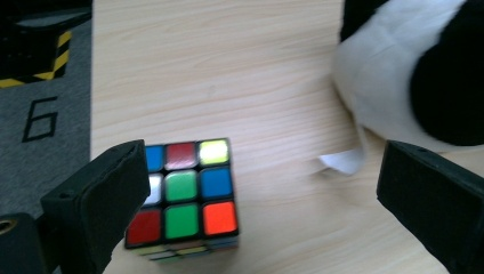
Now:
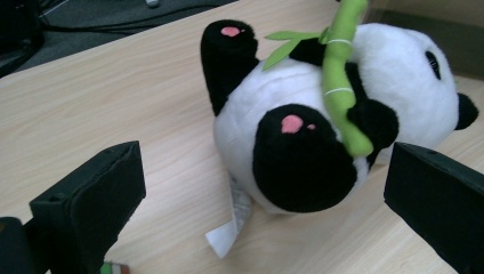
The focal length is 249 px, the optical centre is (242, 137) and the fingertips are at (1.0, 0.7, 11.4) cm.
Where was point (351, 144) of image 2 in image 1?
out of view
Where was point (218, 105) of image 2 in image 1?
[357, 22]
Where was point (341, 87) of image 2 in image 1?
out of view
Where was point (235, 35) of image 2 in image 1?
out of view
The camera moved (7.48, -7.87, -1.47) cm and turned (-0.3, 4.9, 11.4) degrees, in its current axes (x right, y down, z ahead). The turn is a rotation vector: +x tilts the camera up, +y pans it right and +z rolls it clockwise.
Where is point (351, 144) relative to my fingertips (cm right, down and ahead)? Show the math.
Match in image 1: out of view, so can't triangulate
Estimated depth ≈ 15.4 cm
Right of the camera = (x - centre x) * depth / focal length = (351 - 242) * 15.4 / 249 = 6.7 cm
Down from the camera = (y - centre y) * depth / focal length = (144 - 137) * 15.4 / 249 = 0.4 cm
Offset = (right, down, depth) - fingertips = (6.7, 0.4, 15.4) - (1.0, 0.7, 11.4) = (5.7, -0.3, 4.0) cm
Between the fingers? no
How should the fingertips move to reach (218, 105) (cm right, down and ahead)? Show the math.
Match in image 1: (357, 22)
Lens distortion: small
Without the rotation = (357, 22) rotated by (0.3, -4.9, -11.4) degrees = (308, 6)
Parallax in y = 6 - 105 = -99 px
Pixels from centre = 6 - 137 = -131 px
Depth = (focal length * move down - pixels from centre * move ahead) / parallax = (249 * (-7.87) - (-131) * (-1.47)) / (-99) = (-1959.63 - 192.57) / (-99) = -2152.2 / (-99) = 21.7 cm
Right of the camera = (x - centre x) * depth / focal length = (218 - 242) * 21.7 / 249 = -2.1 cm
Down from the camera = (y - centre y) * depth / focal length = (105 - 137) * 21.7 / 249 = -2.8 cm
Offset = (right, down, depth) - fingertips = (-2.1, -2.8, 21.7) - (1.0, 0.7, 11.4) = (-3.1, -3.5, 10.3) cm
Between the fingers? no
